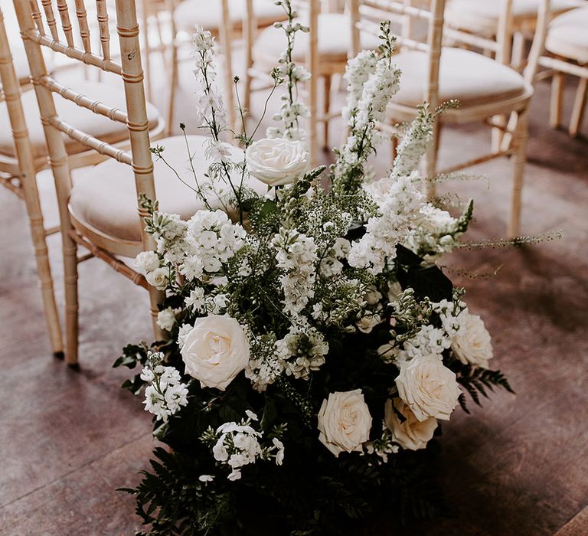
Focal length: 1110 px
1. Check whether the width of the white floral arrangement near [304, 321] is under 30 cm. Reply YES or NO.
NO
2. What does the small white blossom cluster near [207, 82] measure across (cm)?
The small white blossom cluster near [207, 82] is approximately 5 cm in width.
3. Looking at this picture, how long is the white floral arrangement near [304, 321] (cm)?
In the real world, the longest dimension of the white floral arrangement near [304, 321] is about 85 cm.
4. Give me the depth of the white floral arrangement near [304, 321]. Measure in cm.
Measured from the camera, the white floral arrangement near [304, 321] is 179 cm away.
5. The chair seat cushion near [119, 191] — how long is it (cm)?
The object referred to as the chair seat cushion near [119, 191] is roughly 32 cm long.
